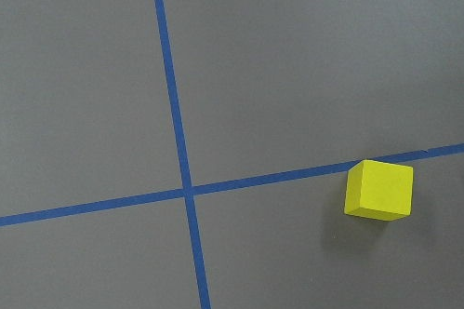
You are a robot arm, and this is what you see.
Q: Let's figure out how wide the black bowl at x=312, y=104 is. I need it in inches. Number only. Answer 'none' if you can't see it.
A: none
